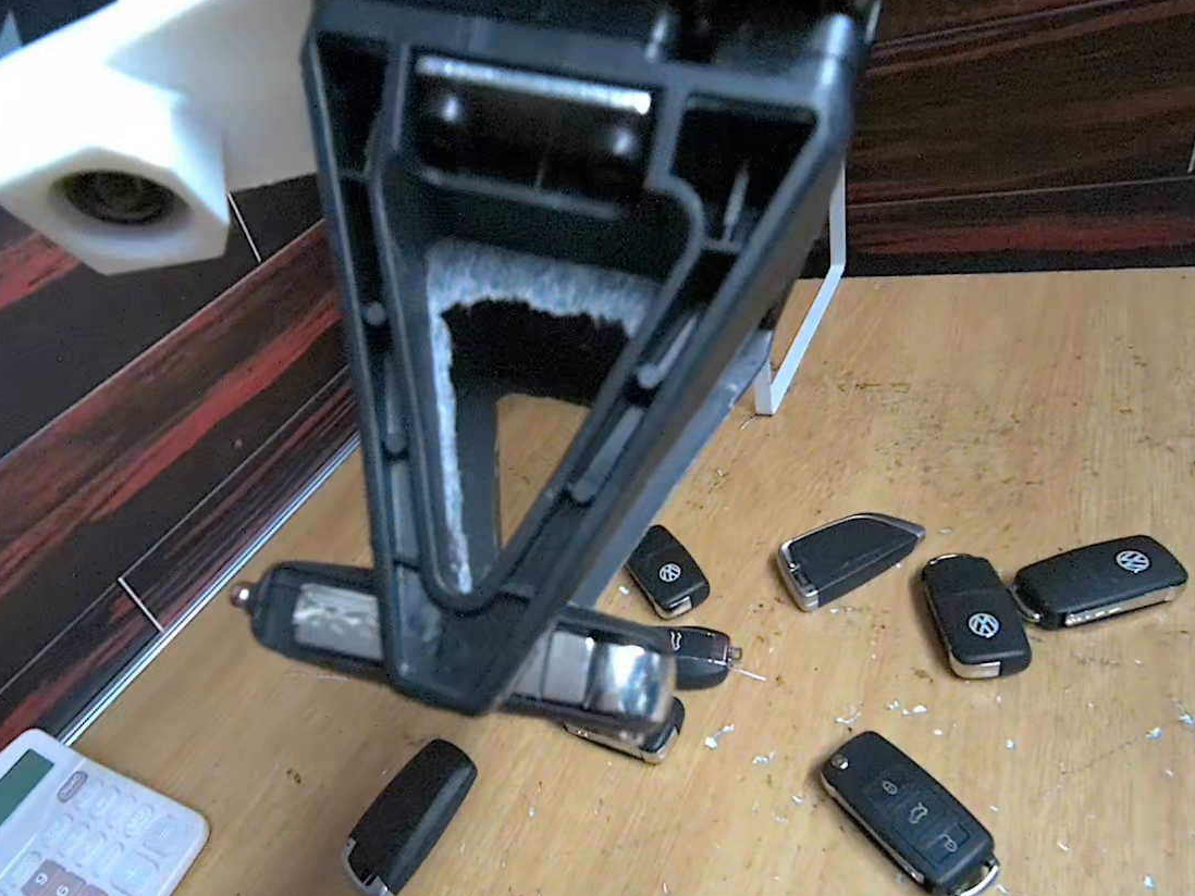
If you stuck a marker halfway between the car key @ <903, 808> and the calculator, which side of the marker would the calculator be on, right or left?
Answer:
left
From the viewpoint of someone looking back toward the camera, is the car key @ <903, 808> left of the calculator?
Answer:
yes
